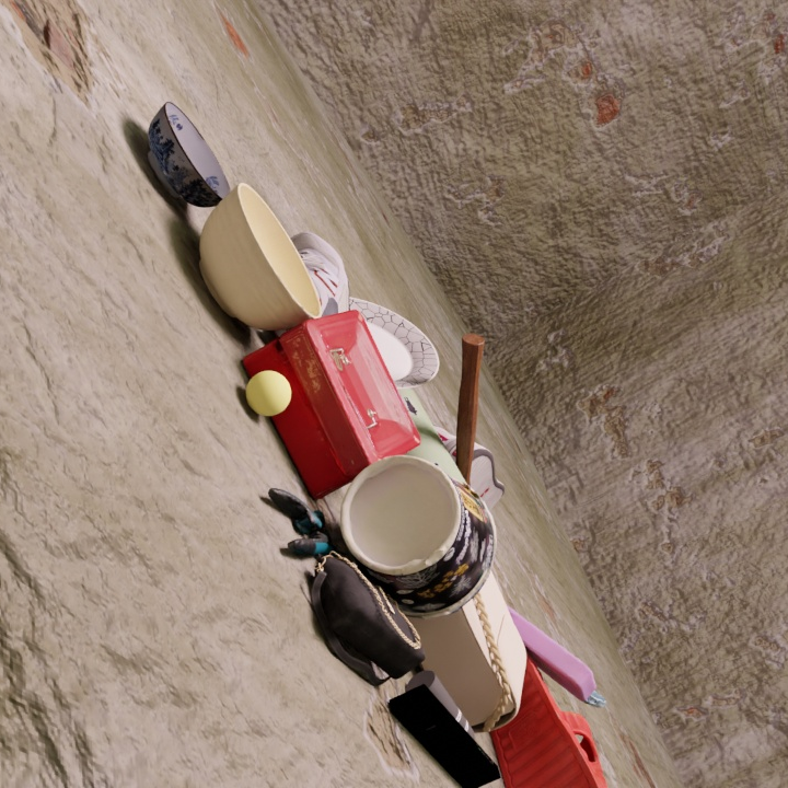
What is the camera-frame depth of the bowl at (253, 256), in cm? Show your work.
Opposite edges: (225, 197), (290, 328)
Real span parallel to the image plane ≈ 14.2 cm
Apparent span = √((290 − 225)² + (328 − 197)²) = 146 px
Focal length ≈ 1000 px
Depth = focal length × real span / apparent span = 1000 × 14.2 / 146 = 97.3 cm
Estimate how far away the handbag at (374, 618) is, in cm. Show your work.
Opposite edges: (309, 574), (408, 673)
Real span parallel to the image plane ≈ 11.4 cm
Apparent span = √((408 − 309)² + (673 − 574)²) = 140 px
Depth = focal length × real span / apparent span = 1000 × 11.4 / 140 = 81.4 cm
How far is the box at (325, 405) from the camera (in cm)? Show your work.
Opposite edges: (295, 326), (368, 465)
Real span parallel to the image plane ≈ 15.2 cm
Apparent span = √((368 − 295)² + (465 − 326)²) = 157 px
Depth = focal length × real span / apparent span = 1000 × 15.2 / 157 = 96.8 cm
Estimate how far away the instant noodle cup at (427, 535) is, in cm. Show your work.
Opposite edges: (361, 471), (478, 591)
Real span parallel to the image plane ≈ 14.7 cm
Apparent span = √((478 − 361)² + (591 − 471)²) = 168 px
Depth = focal length × real span / apparent span = 1000 × 14.7 / 168 = 87.5 cm
